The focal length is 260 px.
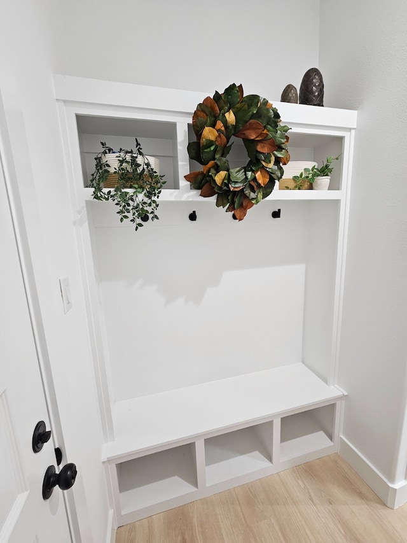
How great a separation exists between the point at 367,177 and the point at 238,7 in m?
1.11

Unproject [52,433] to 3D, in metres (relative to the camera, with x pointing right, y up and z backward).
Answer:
(-0.40, -0.43, -0.68)

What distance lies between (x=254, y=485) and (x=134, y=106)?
2.00 m

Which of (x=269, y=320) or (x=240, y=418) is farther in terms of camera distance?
(x=269, y=320)

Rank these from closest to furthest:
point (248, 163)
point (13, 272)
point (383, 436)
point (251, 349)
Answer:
point (13, 272) → point (248, 163) → point (383, 436) → point (251, 349)

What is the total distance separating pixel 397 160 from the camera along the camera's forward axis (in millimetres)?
1143

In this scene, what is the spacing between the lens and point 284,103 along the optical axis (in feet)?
3.93

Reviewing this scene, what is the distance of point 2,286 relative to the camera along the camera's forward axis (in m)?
0.50

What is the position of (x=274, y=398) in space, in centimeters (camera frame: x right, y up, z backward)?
(41, -74, -149)

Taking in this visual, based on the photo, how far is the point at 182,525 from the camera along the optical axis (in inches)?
49.6

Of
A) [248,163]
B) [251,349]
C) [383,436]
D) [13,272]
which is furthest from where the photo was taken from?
[251,349]

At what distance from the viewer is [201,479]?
135 cm

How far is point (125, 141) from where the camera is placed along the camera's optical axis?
1.29m

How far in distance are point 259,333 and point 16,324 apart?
145 centimetres

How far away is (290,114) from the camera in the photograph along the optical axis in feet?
4.00

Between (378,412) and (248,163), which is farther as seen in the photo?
(378,412)

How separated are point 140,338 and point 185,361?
0.33 metres

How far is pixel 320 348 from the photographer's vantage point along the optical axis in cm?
168

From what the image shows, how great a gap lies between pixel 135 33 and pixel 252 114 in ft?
2.45

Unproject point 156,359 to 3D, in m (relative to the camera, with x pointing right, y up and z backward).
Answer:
(-0.28, -0.53, -1.55)

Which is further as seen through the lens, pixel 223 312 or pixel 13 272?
pixel 223 312

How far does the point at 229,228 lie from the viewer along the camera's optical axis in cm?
153

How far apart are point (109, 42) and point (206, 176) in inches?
32.1
